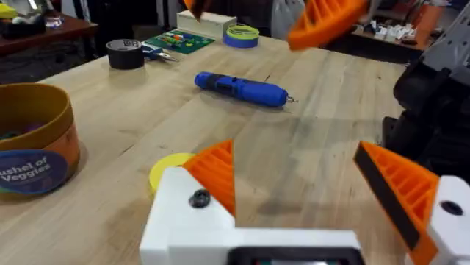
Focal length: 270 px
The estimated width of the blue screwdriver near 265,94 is 43 millimeters.
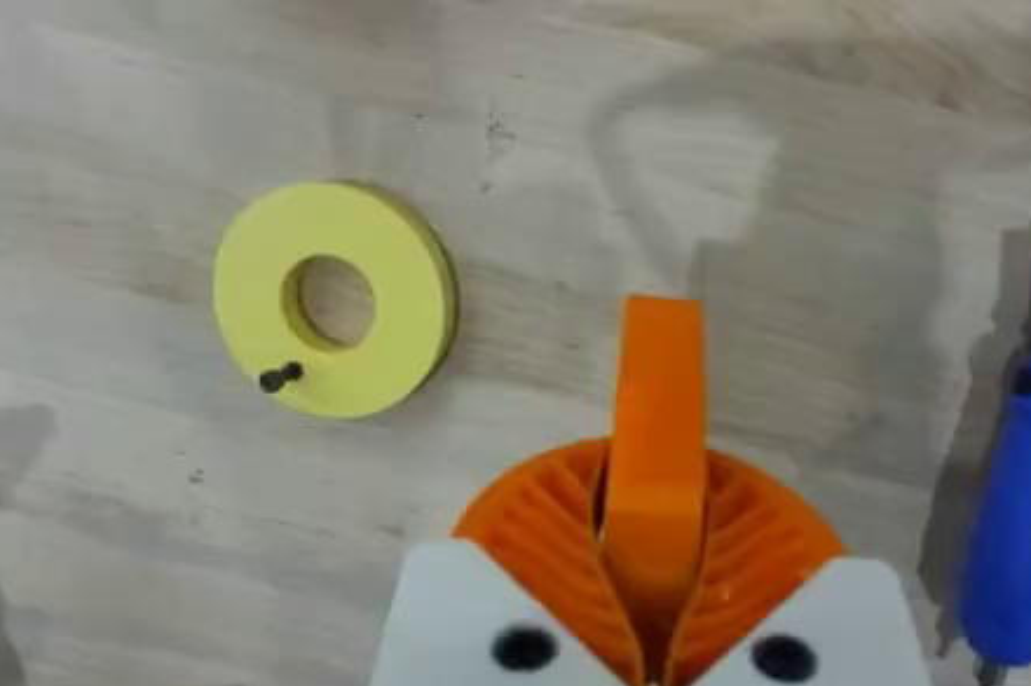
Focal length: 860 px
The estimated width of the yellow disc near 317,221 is 92 millimeters.
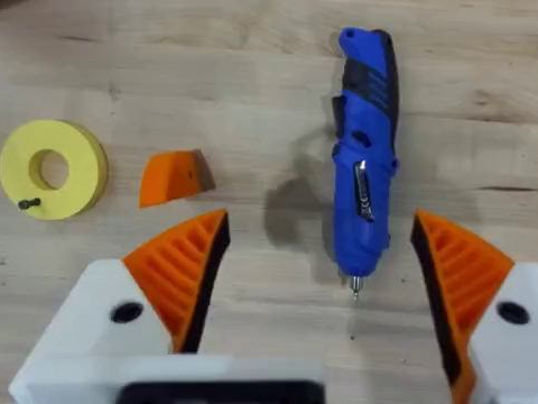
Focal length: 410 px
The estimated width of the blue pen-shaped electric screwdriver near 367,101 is 51 millimeters.
